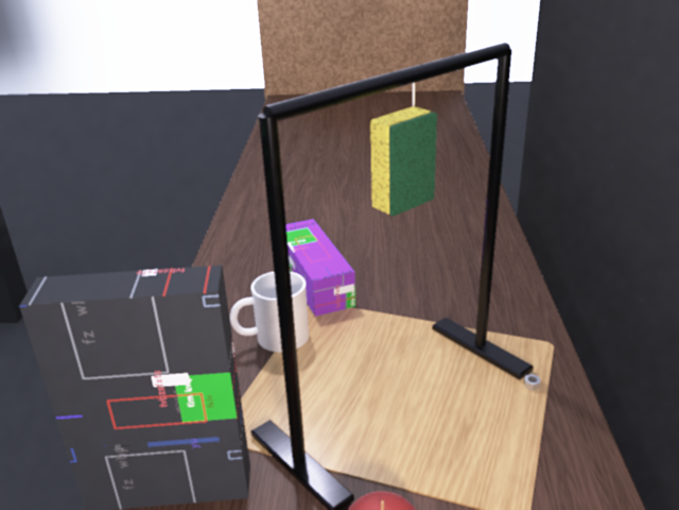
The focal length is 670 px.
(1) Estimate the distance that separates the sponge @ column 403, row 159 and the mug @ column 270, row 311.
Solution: About 0.368 m.
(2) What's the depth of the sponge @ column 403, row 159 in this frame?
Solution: About 0.666 m.
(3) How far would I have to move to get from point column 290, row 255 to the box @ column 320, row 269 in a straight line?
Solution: About 0.101 m.
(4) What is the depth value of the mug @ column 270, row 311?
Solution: About 0.946 m.
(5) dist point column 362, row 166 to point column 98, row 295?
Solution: About 1.051 m.
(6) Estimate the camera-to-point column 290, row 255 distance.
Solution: About 1.133 m.
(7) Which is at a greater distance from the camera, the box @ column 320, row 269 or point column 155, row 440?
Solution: The box @ column 320, row 269.
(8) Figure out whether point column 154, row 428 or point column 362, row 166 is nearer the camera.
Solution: Point column 154, row 428.
